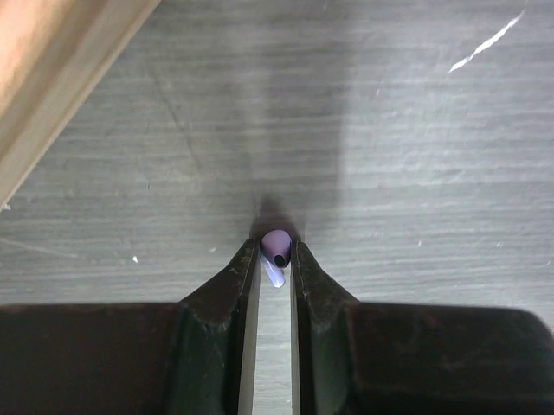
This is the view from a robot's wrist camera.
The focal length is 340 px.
At what distance from the camera does the surface at x=224, y=23 appear (cm)? Answer in a sentence. It's roughly 10.5 cm from the lens.
At what distance from the camera does the surface at x=379, y=164 appear (cm)? Answer in a sentence. It's roughly 13.0 cm from the lens.
At what distance from the camera does the surface at x=134, y=286 appear (cm)? Answer in a sentence. It's roughly 16.4 cm from the lens.
At what distance from the camera does the surface at x=51, y=178 appear (cm)? Answer in a sentence. It's roughly 13.3 cm from the lens.
At what distance from the camera does the surface at x=408, y=393 appear (cm)? Answer in a sentence. It's roughly 3.0 cm from the lens.
